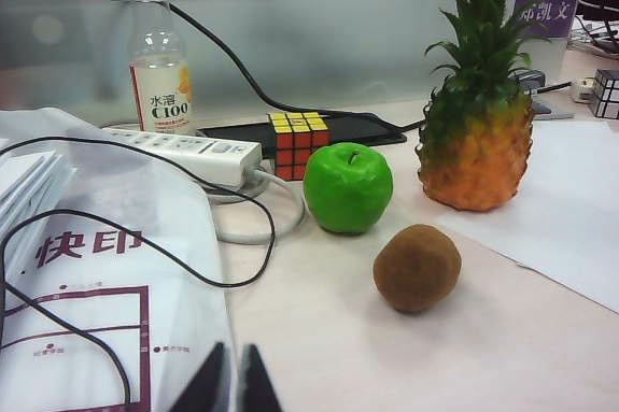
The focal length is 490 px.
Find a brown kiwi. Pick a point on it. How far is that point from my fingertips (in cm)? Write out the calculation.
Where the fingertips would meet: at (236, 351), depth ≈ 9.5 cm
Brown kiwi: at (416, 267), depth ≈ 32.4 cm
Ahead = object depth − fingertip depth = 32.4 − 9.5 = 22.9 cm
Right of the fingertips ≈ 9.7 cm
Down from the fingertips ≈ 3.6 cm
Distance = √(ahead² + right² + down²) = √(22.9² + 9.7² + 3.6²) = 25.1 cm
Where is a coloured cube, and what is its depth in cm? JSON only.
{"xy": [298, 145], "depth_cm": 50.6}
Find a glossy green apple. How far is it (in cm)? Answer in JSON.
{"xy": [347, 186], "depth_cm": 39.8}
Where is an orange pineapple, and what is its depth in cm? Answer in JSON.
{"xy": [475, 129], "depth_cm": 42.3}
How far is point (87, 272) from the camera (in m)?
0.334
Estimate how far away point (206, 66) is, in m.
0.654
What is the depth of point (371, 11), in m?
0.697
